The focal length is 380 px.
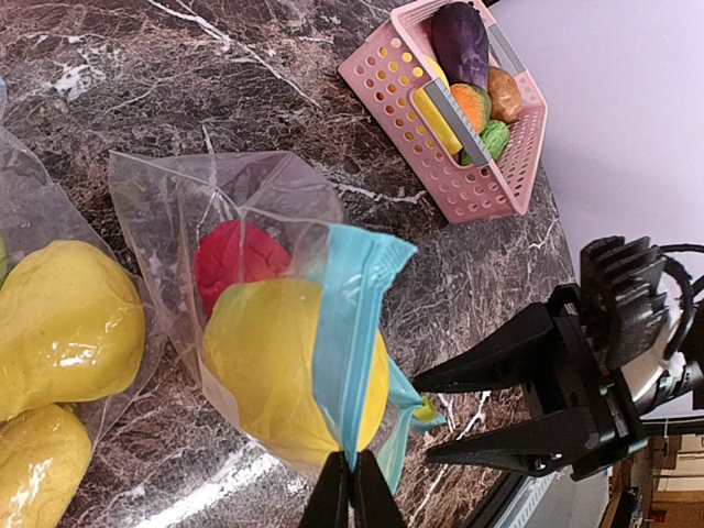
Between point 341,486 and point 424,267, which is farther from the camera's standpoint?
point 424,267

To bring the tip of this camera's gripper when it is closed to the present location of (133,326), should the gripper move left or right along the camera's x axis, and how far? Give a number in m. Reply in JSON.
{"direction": "left", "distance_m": 0.084}

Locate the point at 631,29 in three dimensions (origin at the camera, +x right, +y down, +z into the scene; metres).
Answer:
(0.543, -0.444, 0.463)

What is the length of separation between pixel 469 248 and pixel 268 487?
30.3 cm

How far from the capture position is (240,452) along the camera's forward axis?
0.662 feet

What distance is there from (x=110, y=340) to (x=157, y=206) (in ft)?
0.329

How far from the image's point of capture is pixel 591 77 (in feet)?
1.835

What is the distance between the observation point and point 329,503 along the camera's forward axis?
66mm

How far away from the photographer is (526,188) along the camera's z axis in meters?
0.329

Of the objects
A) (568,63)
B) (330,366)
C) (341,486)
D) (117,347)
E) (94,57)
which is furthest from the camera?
(568,63)

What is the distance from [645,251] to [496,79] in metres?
0.424

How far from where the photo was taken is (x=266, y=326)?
0.108 m

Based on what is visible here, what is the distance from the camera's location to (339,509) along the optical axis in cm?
6.5

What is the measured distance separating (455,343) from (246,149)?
25.4 cm

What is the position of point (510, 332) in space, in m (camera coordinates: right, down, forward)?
(0.086, 0.034, 0.177)

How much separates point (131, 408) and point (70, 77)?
19.9 centimetres

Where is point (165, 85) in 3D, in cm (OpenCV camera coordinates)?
(-11.7, -11.9, 21.1)

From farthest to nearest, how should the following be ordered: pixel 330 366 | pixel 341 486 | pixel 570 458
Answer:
1. pixel 570 458
2. pixel 330 366
3. pixel 341 486

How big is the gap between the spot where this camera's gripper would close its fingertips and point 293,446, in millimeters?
23

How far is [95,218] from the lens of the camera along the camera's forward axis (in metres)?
0.175

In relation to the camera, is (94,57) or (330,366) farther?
(94,57)

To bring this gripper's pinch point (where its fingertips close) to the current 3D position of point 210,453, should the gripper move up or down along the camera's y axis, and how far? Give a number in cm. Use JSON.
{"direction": "down", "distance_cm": 5.5}

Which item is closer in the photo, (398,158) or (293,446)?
(293,446)

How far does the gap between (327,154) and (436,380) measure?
189mm

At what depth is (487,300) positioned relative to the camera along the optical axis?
39.7 cm

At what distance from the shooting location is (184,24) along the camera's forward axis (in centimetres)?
22.4

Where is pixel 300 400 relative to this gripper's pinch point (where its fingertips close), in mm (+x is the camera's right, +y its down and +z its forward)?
(-14, -16, 9)
